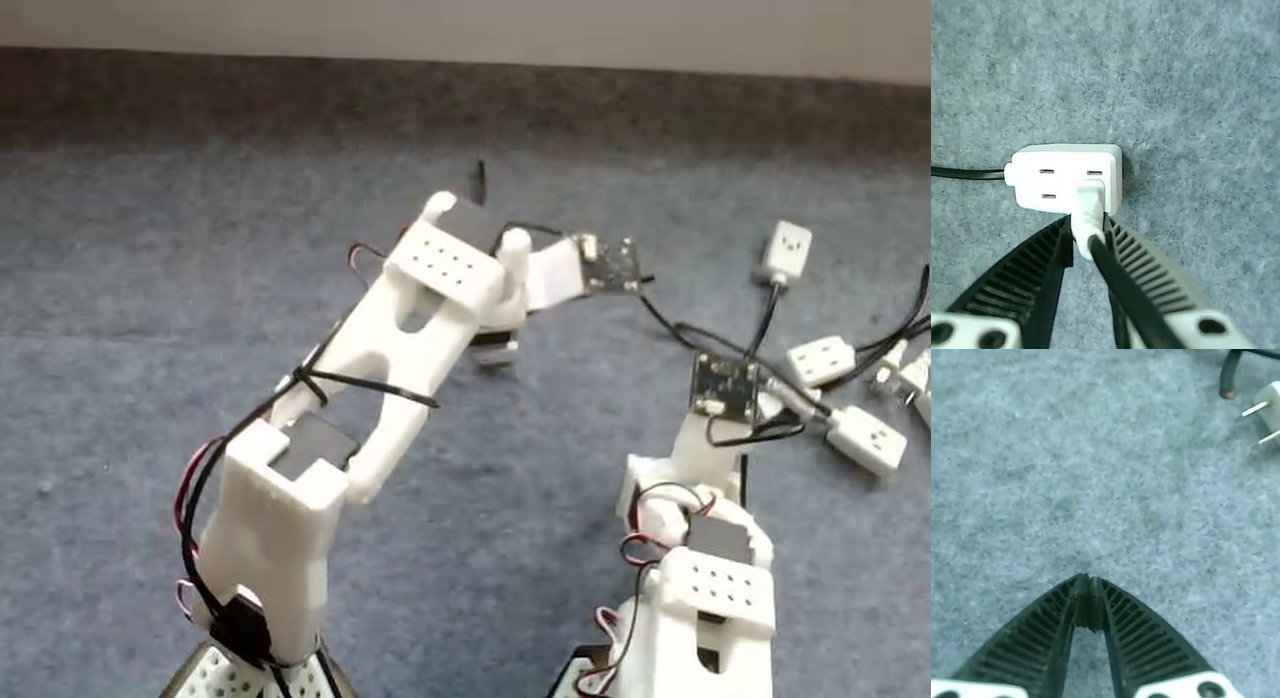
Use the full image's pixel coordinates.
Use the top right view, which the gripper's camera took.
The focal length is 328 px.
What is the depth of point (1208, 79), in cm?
14.0
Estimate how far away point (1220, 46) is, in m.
0.14
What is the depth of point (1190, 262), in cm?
16.9
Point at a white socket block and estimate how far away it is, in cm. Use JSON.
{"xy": [1057, 175], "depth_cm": 14.8}
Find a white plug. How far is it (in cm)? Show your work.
Pixel: (1089, 206)
Endpoints: (1070, 219), (1103, 219)
Size in pixels = 1103 - 1070 = 33 px
True size ≈ 1.3 cm
Depth = focal length · true size / size in pixels = 328 · 1.3 / 33 = 12.9 cm
